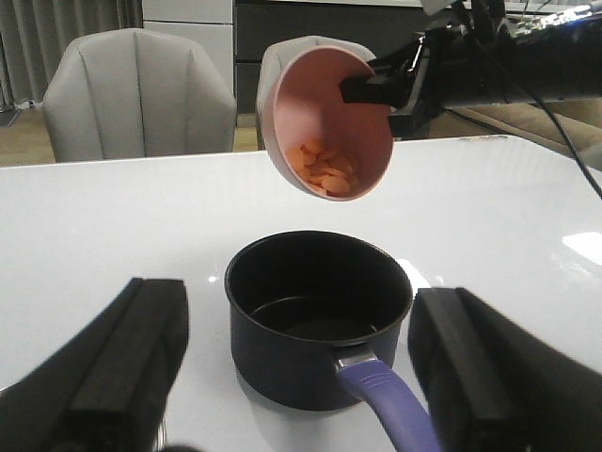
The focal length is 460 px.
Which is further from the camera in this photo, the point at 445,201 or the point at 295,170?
the point at 445,201

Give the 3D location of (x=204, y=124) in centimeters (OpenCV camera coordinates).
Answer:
(-26.4, -22.4, 126.7)

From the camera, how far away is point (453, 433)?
0.088m

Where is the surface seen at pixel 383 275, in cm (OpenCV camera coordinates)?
(8.1, 6.7, 45.6)

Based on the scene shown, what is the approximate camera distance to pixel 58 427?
0.072 m

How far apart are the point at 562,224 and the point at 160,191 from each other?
646 mm

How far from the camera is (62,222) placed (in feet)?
2.135

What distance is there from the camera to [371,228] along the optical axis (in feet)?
2.268

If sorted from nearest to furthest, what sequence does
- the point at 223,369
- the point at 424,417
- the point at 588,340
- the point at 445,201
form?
the point at 424,417
the point at 223,369
the point at 588,340
the point at 445,201

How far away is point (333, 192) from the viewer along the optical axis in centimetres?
39.7

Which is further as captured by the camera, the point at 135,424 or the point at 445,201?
the point at 445,201

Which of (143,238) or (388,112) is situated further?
(143,238)

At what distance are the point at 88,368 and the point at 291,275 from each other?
0.420 metres

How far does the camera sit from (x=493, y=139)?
43.95 inches

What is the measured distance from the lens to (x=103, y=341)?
0.300ft

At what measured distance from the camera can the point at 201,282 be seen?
1.780 ft

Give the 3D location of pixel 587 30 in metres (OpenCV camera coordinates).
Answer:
(0.190, -0.117, 0.310)

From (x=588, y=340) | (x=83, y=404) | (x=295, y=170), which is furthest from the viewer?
(x=588, y=340)

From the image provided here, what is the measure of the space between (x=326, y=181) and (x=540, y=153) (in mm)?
831

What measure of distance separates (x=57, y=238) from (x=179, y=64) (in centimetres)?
77.1

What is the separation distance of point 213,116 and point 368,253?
89.4 cm

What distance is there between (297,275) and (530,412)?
1.401 ft

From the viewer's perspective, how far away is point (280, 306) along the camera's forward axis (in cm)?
50.1
